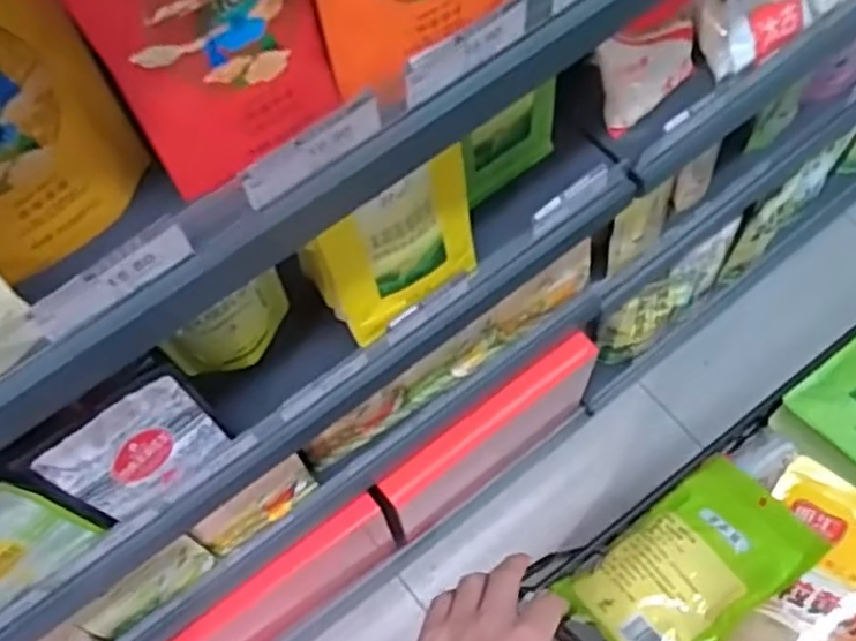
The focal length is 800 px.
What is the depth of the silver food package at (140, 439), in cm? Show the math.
Opposite edges: (70, 499), (201, 407)
Physical span ~ 13.4 cm
Span in pixels = sqrt((201 - 70)**2 + (499 - 407)**2) = 160 px
Distance from the camera = focal length * physical span / span in pixels = 800 * 13.4 / 160 = 67.0 cm
